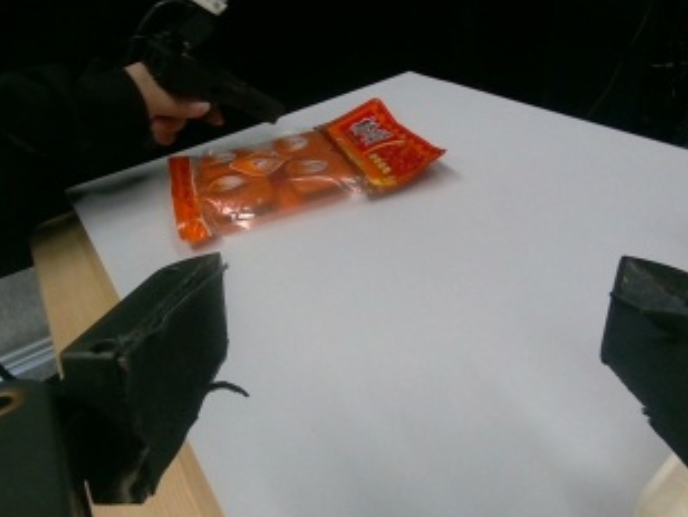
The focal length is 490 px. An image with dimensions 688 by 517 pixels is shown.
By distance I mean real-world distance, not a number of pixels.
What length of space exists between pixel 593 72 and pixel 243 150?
4.351 feet

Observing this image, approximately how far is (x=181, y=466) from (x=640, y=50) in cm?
163.1

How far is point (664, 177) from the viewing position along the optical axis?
0.417m

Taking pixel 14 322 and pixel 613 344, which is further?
pixel 14 322

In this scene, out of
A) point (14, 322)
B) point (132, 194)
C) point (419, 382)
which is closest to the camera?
point (419, 382)

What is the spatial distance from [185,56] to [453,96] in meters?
0.341

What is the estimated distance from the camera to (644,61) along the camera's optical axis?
139.3 centimetres

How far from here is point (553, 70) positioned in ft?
4.715

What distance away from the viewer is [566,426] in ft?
0.800

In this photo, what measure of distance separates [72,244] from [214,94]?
19.9 centimetres

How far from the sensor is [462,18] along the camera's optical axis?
1.499 metres

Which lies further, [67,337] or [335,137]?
[335,137]

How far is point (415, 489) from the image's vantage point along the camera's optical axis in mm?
231

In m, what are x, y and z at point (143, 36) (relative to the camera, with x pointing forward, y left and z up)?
(0.452, 0.184, 0.204)

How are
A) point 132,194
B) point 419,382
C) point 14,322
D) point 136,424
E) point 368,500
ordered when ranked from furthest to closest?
point 14,322 → point 132,194 → point 419,382 → point 368,500 → point 136,424

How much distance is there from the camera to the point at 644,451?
227 millimetres

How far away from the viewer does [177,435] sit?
0.252 feet

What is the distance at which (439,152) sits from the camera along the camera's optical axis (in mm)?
460

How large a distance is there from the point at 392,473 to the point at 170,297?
196 millimetres

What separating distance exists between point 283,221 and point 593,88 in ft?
4.566

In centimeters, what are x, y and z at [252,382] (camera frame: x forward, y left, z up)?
(29.7, 5.5, -7.5)

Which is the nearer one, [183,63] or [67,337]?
[67,337]

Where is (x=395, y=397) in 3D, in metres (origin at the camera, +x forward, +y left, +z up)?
(0.273, -0.029, -0.079)
